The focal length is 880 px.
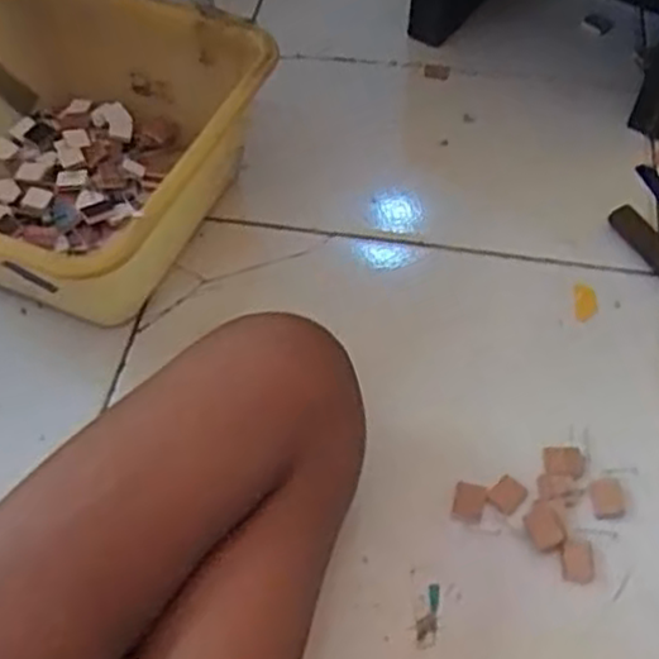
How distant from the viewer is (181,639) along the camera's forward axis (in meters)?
0.463

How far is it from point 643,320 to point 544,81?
27.0 cm

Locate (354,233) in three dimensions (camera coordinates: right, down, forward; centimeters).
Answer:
(2.1, -7.9, 70.6)

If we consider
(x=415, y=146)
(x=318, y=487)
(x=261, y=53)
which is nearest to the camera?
(x=318, y=487)

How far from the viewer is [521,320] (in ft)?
2.139

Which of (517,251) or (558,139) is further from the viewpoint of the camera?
(558,139)

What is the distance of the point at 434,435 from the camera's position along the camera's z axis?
60.8 cm

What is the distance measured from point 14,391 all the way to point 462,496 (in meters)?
0.337

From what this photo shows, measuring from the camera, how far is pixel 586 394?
62.0 cm

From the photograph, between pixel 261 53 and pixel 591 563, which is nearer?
pixel 591 563

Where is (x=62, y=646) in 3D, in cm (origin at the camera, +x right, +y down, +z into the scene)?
(-13.3, 15.7, 45.8)

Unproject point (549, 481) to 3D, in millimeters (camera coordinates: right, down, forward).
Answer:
(146, 99, 583)

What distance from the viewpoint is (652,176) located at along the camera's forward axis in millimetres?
735

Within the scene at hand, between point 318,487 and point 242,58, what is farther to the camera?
point 242,58

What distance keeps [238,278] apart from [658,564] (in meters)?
0.354

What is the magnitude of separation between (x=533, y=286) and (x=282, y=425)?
262mm

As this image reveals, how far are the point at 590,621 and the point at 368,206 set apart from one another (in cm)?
34.9

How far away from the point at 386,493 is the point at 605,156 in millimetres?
363

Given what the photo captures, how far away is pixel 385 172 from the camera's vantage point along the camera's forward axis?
736 mm

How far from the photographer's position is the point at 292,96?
794 mm

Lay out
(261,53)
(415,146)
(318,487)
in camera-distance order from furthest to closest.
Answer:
(415,146), (261,53), (318,487)

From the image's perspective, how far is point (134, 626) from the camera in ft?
1.532

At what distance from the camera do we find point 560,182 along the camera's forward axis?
0.724m
